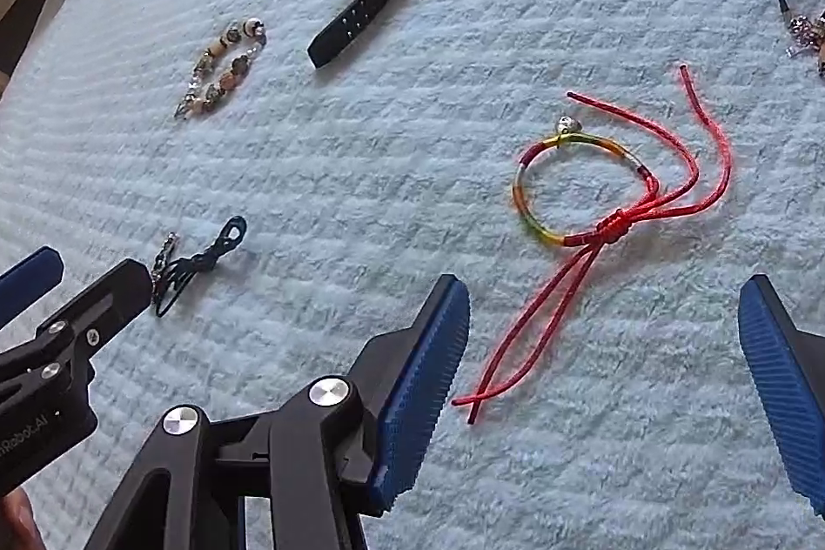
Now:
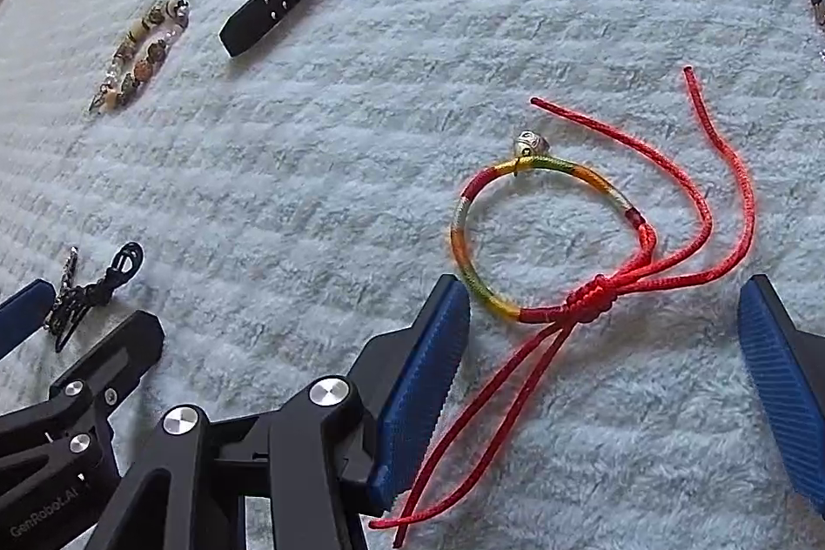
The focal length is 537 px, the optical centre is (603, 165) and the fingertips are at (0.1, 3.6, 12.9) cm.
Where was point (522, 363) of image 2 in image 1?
[565, 276]
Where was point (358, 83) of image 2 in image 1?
[431, 86]
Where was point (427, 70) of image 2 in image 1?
[486, 74]
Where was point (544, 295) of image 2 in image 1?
[580, 228]
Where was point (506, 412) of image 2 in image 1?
[554, 312]
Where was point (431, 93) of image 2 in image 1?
[490, 91]
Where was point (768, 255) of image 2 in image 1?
[742, 195]
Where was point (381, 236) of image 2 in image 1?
[459, 195]
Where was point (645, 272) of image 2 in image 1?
[651, 206]
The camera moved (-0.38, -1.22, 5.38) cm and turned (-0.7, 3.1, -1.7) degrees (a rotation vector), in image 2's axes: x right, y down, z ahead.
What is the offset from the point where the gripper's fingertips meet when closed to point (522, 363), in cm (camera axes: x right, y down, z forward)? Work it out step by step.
Same point in image 1: (565, 276)
Lens distortion: too large to triangulate
Depth ≈ 11.7 cm
Right of the camera ≈ -1.9 cm
Down from the camera ≈ 4.6 cm
From the fingertips = (right, down, depth) - fingertips = (-1.9, 4.6, 11.7) - (0.1, 3.6, 12.9) = (-2.0, 1.0, -1.2) cm
Between the fingers? yes
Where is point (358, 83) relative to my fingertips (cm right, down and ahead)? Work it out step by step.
Same point in image 1: (431, 86)
Lens distortion: too large to triangulate
Depth ≈ 16.5 cm
Right of the camera ≈ -8.2 cm
Down from the camera ≈ -2.7 cm
From the fingertips = (right, down, depth) - fingertips = (-8.2, -2.7, 16.5) - (0.1, 3.6, 12.9) = (-8.3, -6.3, 3.6) cm
Between the fingers? no
